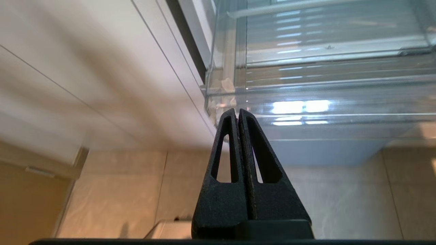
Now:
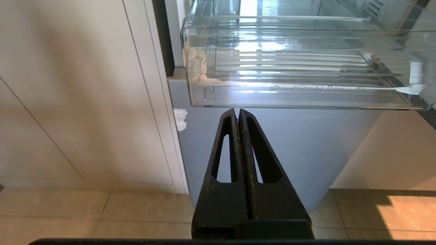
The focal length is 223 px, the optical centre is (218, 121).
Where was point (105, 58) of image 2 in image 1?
[138, 64]
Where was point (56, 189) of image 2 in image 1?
[125, 150]
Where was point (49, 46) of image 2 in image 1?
[88, 60]
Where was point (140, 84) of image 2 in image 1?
[175, 80]
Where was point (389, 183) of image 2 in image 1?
out of view
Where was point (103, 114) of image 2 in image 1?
[147, 103]
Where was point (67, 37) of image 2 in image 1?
[101, 52]
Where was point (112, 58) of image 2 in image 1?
[145, 63]
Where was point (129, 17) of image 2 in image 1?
[151, 29]
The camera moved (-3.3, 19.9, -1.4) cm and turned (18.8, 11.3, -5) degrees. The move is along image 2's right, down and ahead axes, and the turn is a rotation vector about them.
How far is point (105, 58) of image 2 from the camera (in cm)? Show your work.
Match in image 1: (138, 64)
Lens distortion: small
With the camera's turn undone = (138, 64) rotated by (-18.8, -11.3, 5) degrees = (90, 128)
Parallax in y = 128 - 58 = 70 px
Pixels from centre = 128 - 121 = 7 px
Depth = (focal length * move down - pixels from centre * move ahead) / parallax = (223 * 19.9 - 7 * (-1.4)) / 70 = (4437.7 - (-9.8)) / 70 = 4447.5 / 70 = 63.5 cm
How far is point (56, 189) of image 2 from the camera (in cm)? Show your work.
Match in image 1: (125, 150)
Lens distortion: small
With the camera's turn undone = (125, 150) rotated by (-18.8, -11.3, 5) degrees = (47, 227)
Parallax in y = 227 - 189 = 38 px
Pixels from centre = 227 - 121 = 106 px
Depth = (focal length * move down - pixels from centre * move ahead) / parallax = (223 * 19.9 - 106 * (-1.4)) / 38 = (4437.7 - (-148.4)) / 38 = 4586.1 / 38 = 120.7 cm
